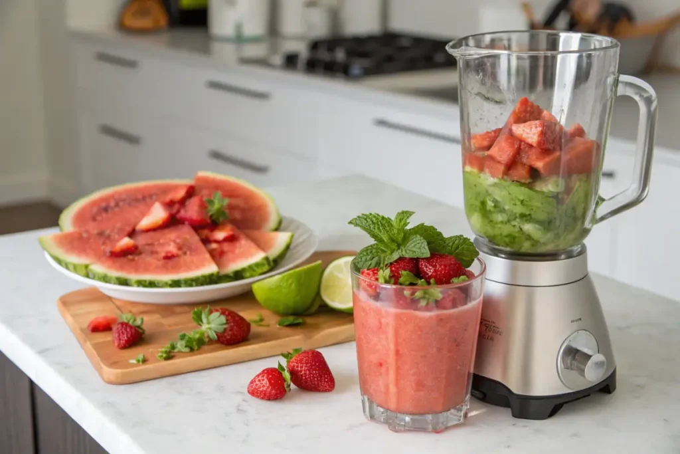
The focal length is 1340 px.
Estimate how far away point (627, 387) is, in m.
1.092
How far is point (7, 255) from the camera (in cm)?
137.7
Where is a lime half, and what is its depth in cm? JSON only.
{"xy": [289, 290], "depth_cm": 119.1}
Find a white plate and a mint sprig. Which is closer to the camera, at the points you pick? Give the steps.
White plate: pixel (206, 292), depth ~ 123.1 cm
Mint sprig: pixel (388, 239), depth ~ 102.7 cm
Compare the depths: 102.7 < 123.1
Closer to the camera: mint sprig
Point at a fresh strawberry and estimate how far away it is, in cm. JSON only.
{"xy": [309, 370], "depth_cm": 107.4}
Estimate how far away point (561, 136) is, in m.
1.026
